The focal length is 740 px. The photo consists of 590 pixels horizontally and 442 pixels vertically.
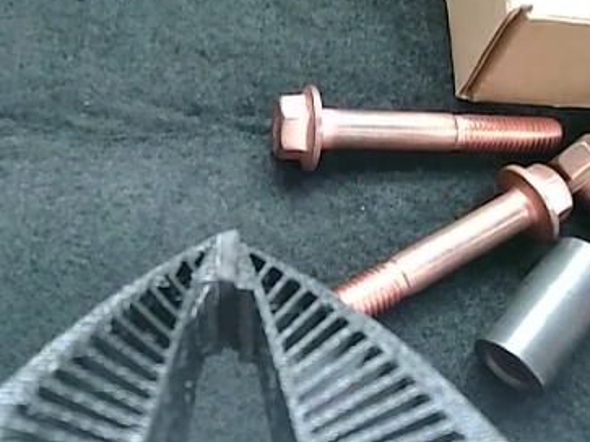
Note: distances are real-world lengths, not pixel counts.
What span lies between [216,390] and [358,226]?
0.048 meters

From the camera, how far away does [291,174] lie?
175mm

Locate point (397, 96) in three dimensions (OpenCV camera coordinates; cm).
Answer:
(2.6, -3.2, 18.7)

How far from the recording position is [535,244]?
7.01 inches

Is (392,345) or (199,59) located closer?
(392,345)

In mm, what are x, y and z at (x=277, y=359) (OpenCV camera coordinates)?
(-2, 18, 101)

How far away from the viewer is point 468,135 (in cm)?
17.7

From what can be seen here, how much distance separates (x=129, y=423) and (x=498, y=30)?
0.115 metres

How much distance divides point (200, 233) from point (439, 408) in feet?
0.291

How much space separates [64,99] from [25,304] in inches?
1.93

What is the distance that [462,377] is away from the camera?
6.50 inches

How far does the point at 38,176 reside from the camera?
6.54 inches

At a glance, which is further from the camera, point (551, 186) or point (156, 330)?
point (551, 186)

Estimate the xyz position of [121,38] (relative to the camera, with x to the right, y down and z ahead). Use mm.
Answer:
(-43, -46, 181)

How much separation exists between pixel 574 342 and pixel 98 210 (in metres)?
0.106

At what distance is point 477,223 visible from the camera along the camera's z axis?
166mm

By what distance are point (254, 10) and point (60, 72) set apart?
2.03 inches

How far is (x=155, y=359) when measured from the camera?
0.328ft

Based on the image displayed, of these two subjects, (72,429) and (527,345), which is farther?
(527,345)

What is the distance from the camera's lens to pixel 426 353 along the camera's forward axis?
6.52 inches

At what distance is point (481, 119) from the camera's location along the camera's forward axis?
0.178m
